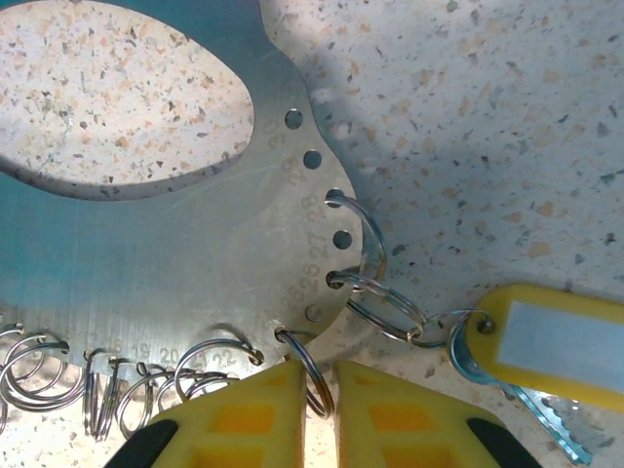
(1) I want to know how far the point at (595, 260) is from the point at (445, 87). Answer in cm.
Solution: It's about 5cm.
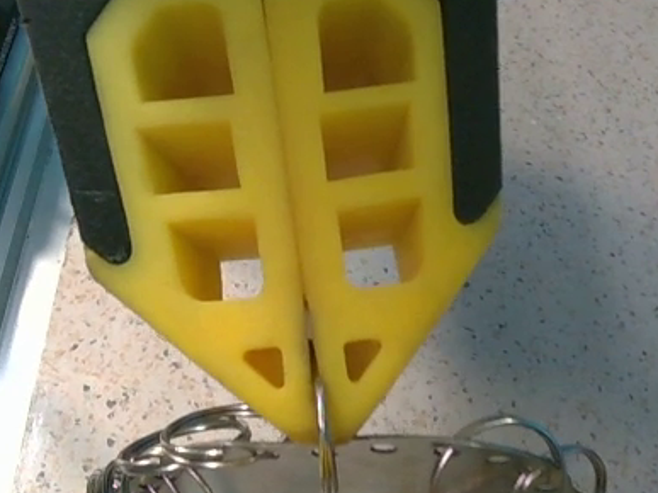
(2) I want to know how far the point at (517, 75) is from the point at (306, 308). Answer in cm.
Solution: It's about 37cm.
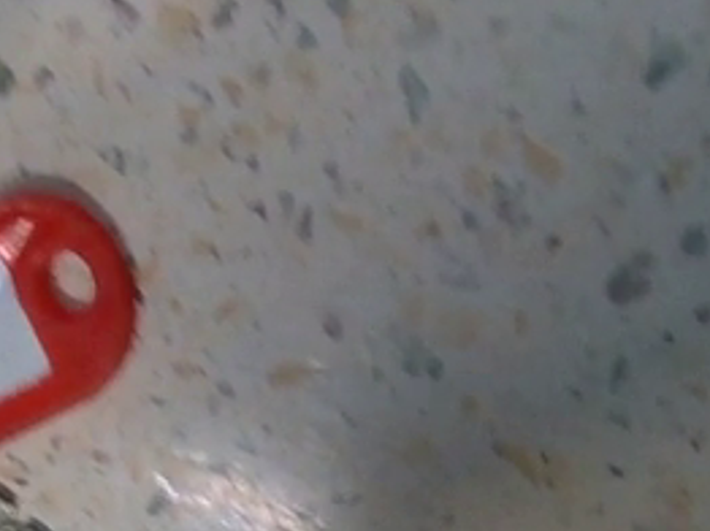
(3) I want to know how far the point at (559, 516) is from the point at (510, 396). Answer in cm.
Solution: It's about 1cm.
